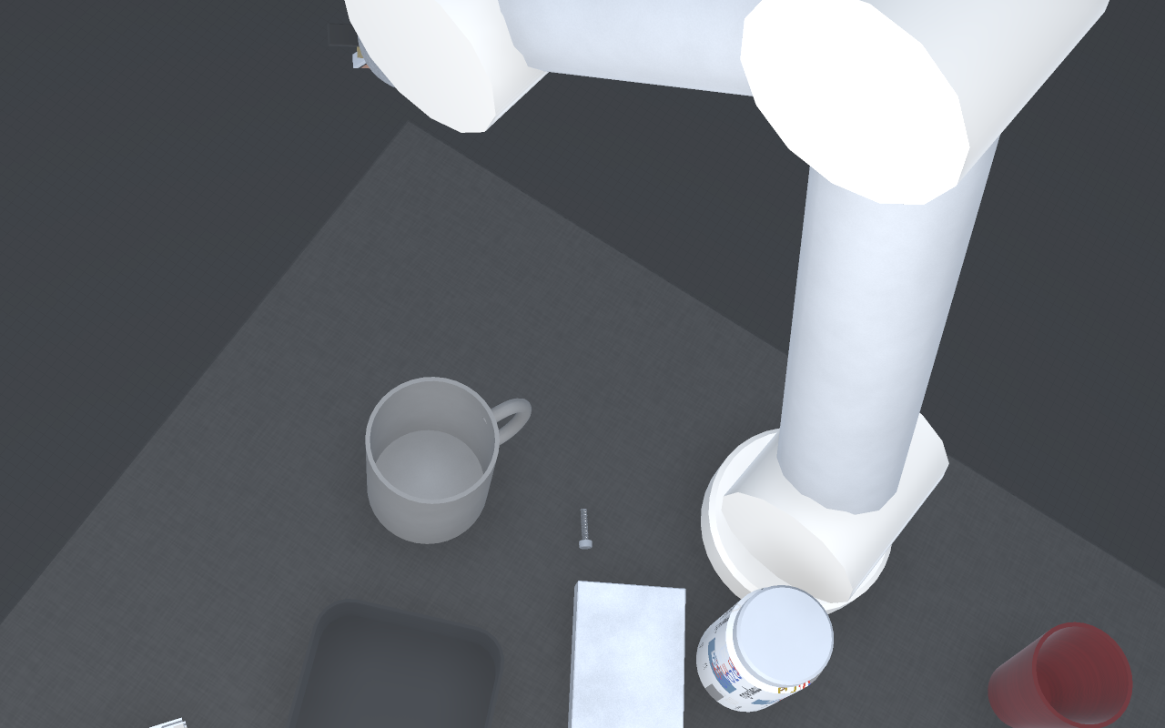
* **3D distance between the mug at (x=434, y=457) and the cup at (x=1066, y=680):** 19.1 in
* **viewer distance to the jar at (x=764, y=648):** 34.6 in
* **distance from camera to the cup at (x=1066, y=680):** 39.0 in
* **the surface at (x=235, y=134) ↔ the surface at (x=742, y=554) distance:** 50.1 in
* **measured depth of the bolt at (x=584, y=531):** 39.6 in
